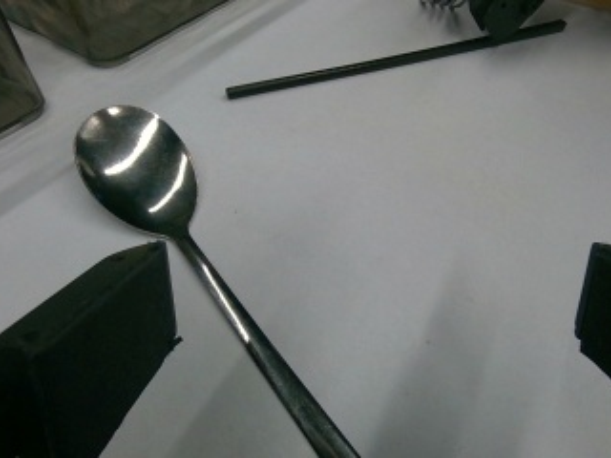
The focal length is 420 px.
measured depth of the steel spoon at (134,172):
0.147 m
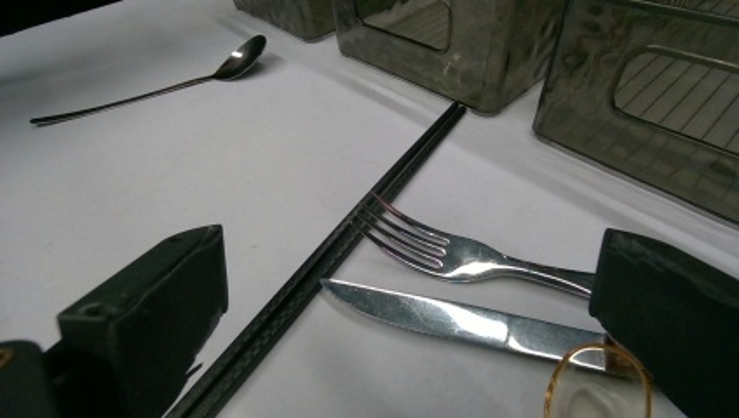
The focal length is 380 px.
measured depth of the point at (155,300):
0.060 m
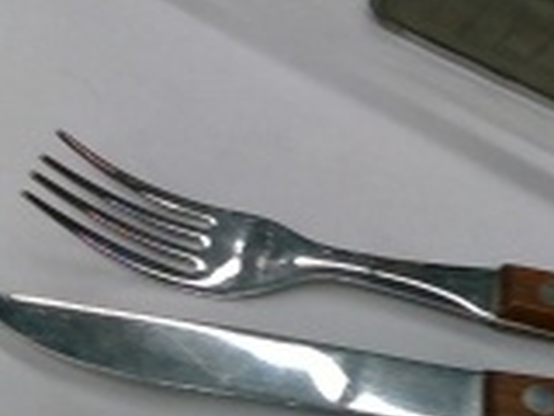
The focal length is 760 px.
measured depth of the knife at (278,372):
0.157 m
